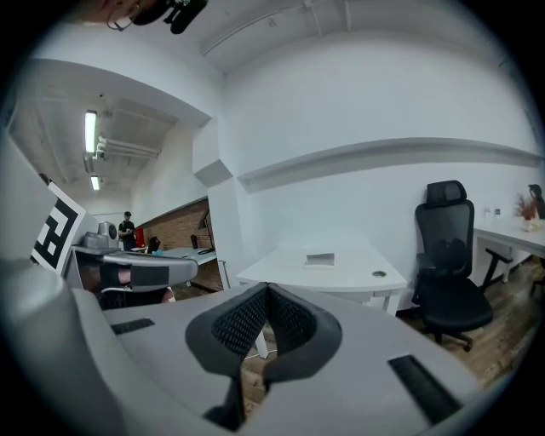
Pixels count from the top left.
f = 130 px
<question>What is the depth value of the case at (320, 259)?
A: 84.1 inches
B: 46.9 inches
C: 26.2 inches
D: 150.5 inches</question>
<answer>C</answer>
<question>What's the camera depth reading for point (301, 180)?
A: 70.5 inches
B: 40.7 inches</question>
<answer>B</answer>
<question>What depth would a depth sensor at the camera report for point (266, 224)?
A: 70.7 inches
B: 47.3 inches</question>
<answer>B</answer>
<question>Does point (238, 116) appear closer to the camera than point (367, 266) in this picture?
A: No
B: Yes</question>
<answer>A</answer>
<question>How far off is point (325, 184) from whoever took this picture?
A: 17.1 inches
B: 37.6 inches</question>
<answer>B</answer>
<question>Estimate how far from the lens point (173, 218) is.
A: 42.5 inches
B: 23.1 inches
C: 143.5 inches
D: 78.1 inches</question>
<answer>D</answer>
